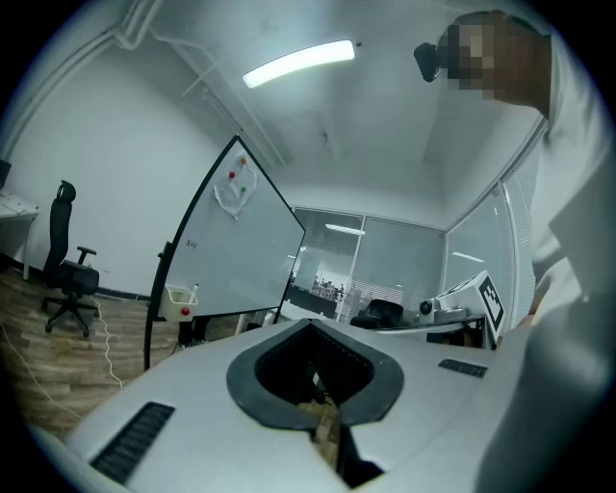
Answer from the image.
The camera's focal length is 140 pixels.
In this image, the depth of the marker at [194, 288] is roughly 52 cm.
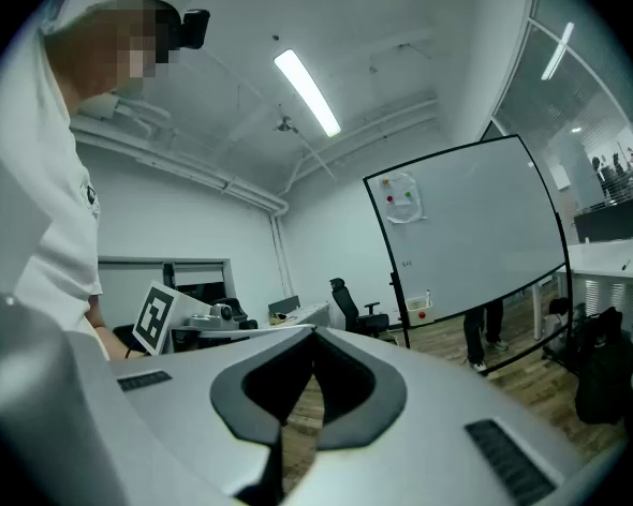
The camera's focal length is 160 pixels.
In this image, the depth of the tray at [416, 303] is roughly 73 cm.
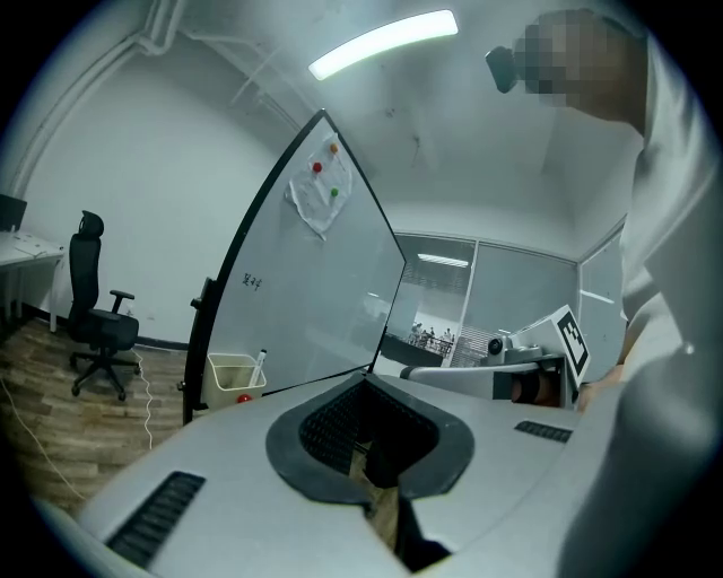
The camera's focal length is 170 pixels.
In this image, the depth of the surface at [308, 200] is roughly 45 cm.
